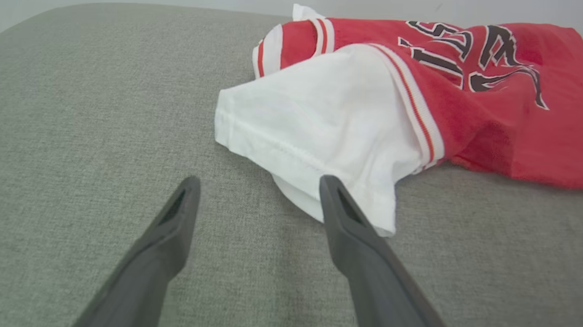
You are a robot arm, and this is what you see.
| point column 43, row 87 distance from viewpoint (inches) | 7.7 |
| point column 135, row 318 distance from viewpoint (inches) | 2.3 |
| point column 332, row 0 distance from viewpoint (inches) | 20.9 |
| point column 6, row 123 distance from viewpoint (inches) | 6.6 |
